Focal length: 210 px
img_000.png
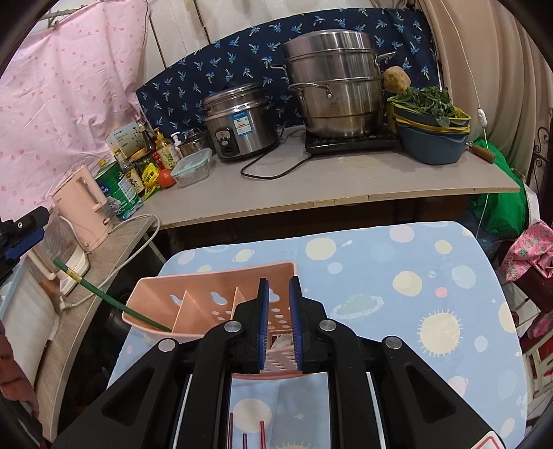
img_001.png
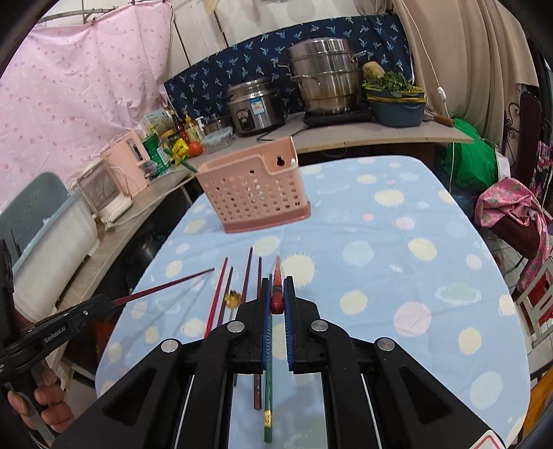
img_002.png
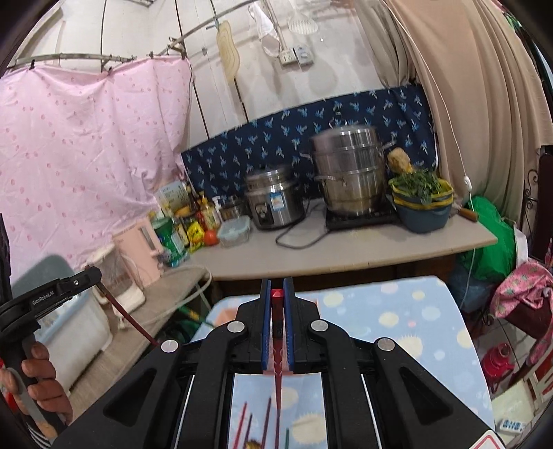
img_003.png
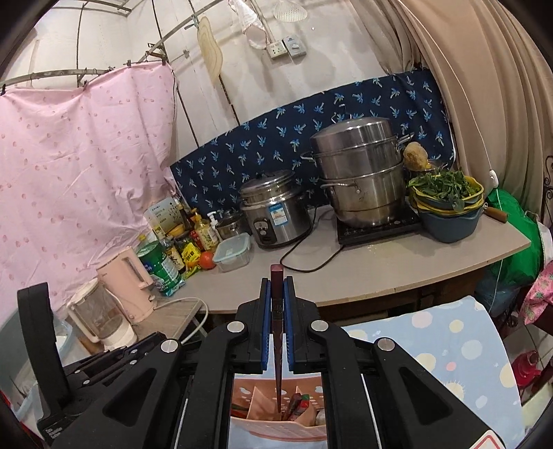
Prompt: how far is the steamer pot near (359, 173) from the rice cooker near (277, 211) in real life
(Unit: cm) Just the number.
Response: 32.3

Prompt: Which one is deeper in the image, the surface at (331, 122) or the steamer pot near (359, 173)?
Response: surface at (331, 122)

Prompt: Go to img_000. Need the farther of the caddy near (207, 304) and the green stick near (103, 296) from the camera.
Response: caddy

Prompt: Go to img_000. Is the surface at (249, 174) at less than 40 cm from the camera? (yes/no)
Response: No

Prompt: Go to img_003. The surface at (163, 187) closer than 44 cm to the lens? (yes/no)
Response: No

